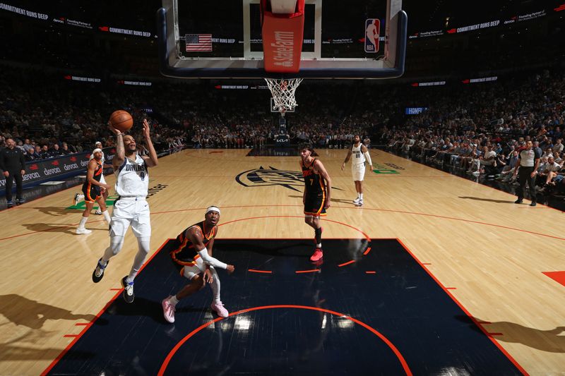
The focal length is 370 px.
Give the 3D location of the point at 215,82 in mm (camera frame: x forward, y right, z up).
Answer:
(37500, -6688, 10615)

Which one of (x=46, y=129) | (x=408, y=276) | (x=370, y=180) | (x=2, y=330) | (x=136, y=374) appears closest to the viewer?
(x=136, y=374)

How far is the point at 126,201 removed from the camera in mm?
4000

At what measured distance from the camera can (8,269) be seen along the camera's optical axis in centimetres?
545

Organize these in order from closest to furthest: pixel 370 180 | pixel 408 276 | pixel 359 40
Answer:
pixel 408 276 < pixel 370 180 < pixel 359 40

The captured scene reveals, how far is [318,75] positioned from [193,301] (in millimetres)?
4651

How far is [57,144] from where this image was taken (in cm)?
1619

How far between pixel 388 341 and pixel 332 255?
92.4 inches

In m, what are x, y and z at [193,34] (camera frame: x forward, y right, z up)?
(8.31, -1.98, 3.40)

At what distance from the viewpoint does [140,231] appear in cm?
407

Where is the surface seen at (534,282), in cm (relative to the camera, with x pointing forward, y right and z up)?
(504, 339, -128)

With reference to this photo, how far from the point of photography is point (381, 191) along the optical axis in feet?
37.4

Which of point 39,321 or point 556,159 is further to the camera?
point 556,159

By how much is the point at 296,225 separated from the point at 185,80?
107ft

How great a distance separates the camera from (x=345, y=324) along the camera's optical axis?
3.97m

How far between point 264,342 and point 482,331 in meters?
2.23

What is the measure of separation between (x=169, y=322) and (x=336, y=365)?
1.82 metres

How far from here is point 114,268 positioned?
5.46 m

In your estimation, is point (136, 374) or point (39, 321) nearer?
point (136, 374)

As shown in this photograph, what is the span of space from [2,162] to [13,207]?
3.66 feet

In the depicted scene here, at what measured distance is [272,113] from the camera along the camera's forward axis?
1401 inches

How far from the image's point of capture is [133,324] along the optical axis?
398 centimetres

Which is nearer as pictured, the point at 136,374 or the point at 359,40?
the point at 136,374
